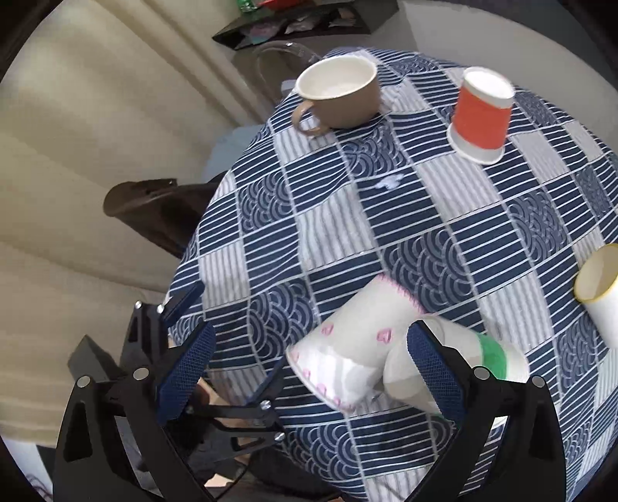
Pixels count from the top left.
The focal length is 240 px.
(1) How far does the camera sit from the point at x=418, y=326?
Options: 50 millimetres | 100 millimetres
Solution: 100 millimetres
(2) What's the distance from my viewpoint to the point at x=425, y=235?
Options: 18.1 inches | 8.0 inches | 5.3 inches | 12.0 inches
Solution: 8.0 inches
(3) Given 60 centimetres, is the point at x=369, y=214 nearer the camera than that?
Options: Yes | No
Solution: Yes
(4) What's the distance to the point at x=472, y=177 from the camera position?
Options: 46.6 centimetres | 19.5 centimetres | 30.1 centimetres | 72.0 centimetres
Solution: 19.5 centimetres
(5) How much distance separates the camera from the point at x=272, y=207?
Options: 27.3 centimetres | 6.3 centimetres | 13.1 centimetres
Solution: 27.3 centimetres
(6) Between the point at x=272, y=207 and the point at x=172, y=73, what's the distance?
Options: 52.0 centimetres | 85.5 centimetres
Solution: 85.5 centimetres
